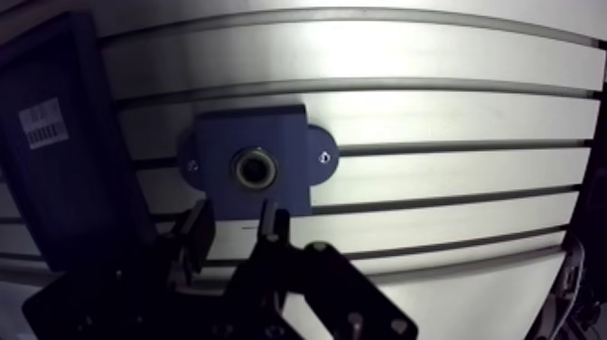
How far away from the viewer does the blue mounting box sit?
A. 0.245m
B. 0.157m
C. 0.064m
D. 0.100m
A

